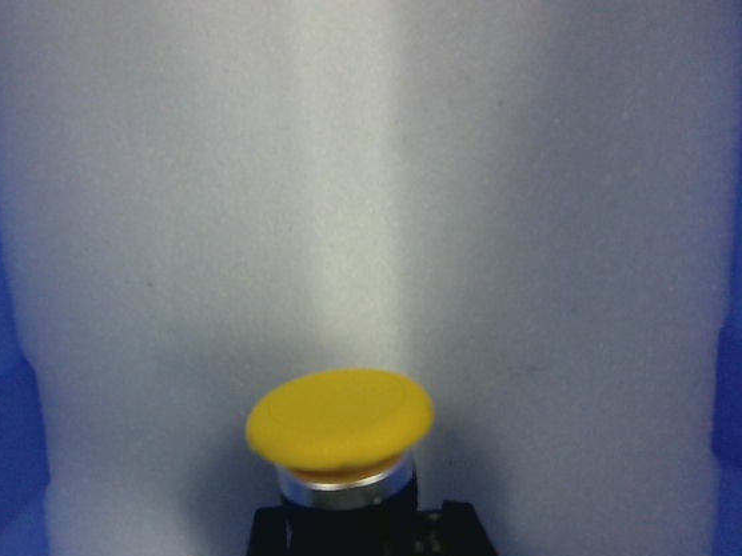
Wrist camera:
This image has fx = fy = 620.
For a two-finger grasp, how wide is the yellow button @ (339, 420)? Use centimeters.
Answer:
About 4.2 centimeters
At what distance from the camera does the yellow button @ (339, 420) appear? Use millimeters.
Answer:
About 138 millimeters
